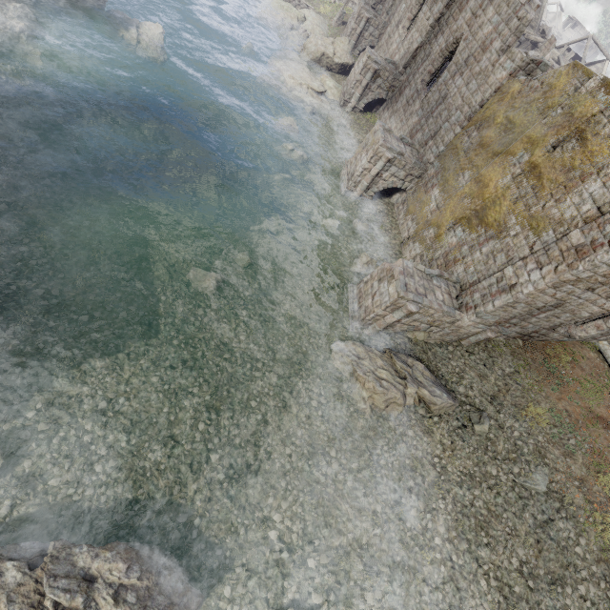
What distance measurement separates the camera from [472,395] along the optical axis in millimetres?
12930

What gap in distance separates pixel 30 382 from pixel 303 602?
9.37 metres

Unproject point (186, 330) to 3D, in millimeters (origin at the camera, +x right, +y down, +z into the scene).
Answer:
(-4228, 900, 10867)

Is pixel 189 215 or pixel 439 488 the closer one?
pixel 439 488

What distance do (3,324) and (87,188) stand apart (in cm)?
653

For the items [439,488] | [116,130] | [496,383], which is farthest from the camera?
[116,130]

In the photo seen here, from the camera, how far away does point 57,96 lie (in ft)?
45.3

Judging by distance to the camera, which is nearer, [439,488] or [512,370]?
[439,488]

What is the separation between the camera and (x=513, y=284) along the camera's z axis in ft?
36.1

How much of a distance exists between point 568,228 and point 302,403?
1071cm

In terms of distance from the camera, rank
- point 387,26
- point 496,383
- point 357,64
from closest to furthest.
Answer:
point 496,383 < point 357,64 < point 387,26

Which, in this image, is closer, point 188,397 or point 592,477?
point 188,397

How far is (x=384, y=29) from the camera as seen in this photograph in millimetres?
26328

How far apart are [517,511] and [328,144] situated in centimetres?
2172

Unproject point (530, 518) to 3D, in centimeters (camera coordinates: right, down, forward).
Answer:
(804, 760, 1088)

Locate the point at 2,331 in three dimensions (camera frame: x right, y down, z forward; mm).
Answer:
(-8410, 728, 8477)

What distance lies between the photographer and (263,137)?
19031 millimetres

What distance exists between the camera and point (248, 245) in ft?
46.8

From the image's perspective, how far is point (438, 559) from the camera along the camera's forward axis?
9672 millimetres

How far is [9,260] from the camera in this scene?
9508 millimetres

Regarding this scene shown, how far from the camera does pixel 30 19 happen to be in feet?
45.6

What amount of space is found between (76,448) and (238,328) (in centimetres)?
582

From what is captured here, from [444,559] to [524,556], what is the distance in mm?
3034
